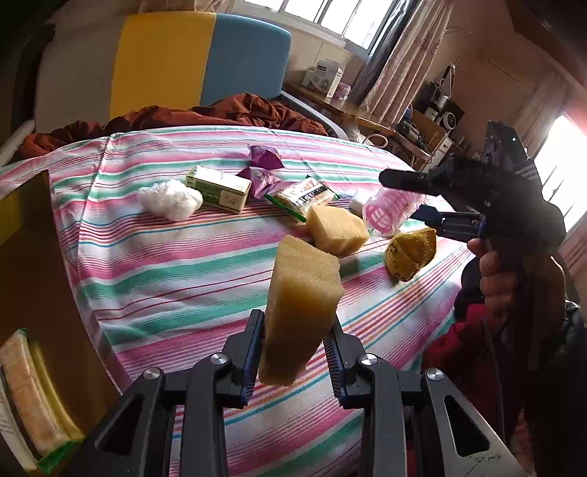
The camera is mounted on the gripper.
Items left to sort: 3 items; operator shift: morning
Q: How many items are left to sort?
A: 3 items
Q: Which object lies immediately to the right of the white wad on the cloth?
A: A green and white box
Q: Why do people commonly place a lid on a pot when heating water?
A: A lid traps heat and steam, so the water heats more quickly.
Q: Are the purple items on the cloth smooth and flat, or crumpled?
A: The purple items are crumpled.
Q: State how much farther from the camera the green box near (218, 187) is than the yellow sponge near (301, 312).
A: 13.9 cm
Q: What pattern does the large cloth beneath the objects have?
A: Multicoloured stripes
